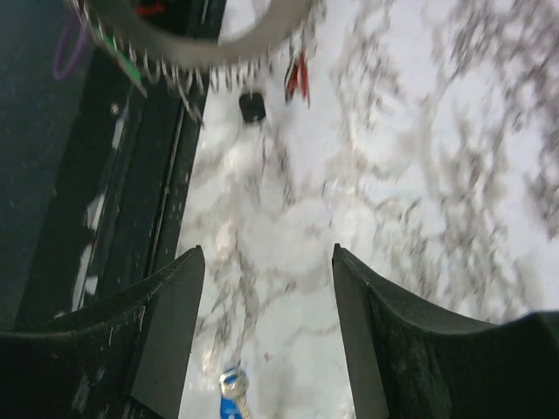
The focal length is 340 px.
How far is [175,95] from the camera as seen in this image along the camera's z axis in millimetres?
411

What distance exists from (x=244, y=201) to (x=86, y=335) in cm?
30.8

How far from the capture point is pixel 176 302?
109mm

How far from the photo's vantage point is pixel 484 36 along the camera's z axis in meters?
0.411

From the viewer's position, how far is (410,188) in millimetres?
362

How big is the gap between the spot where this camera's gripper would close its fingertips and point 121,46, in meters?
0.153

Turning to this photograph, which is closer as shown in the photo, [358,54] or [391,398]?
[391,398]

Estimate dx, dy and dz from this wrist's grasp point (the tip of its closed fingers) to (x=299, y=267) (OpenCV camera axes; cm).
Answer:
(2.3, 3.7, 19.6)

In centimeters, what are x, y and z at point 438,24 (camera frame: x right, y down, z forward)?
(19.3, -23.2, 41.9)

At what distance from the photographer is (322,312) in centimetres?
33.1

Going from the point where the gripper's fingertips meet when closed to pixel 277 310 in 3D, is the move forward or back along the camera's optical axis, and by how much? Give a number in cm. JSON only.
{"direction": "forward", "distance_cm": 18.5}

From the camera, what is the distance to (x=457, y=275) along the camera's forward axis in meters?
0.334

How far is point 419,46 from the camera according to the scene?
0.411 m

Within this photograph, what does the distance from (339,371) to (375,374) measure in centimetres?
25.8

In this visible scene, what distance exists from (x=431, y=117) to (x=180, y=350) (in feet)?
1.216

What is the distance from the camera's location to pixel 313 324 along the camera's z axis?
1.078ft

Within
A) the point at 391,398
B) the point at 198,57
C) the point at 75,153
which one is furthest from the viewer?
the point at 75,153

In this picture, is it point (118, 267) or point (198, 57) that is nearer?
point (198, 57)

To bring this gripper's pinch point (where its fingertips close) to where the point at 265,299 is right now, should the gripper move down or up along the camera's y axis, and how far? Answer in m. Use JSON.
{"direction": "down", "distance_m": 0.067}

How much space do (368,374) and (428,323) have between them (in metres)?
0.030

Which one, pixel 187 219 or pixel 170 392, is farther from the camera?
pixel 187 219

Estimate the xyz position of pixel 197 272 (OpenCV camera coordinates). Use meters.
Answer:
(-0.034, 0.025, 0.139)

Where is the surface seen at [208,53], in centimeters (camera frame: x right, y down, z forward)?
(-4.1, -8.7, 18.8)

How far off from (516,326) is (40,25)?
0.597 metres

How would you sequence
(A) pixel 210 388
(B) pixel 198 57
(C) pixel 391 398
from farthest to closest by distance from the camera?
(A) pixel 210 388 → (B) pixel 198 57 → (C) pixel 391 398

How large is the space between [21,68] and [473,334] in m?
0.564

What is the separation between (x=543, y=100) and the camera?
0.382m
